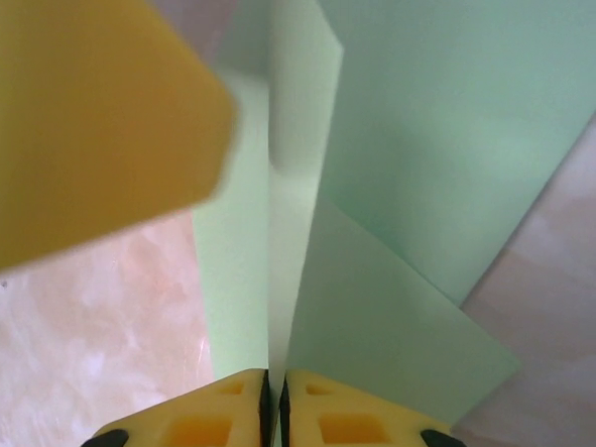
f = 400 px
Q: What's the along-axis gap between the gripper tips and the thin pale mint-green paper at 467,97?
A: 0.019 m
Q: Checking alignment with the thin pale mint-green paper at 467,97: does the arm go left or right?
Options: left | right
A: right
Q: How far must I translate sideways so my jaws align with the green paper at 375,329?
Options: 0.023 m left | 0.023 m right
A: 0.023 m right
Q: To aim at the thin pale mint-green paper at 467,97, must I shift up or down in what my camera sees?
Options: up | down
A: up
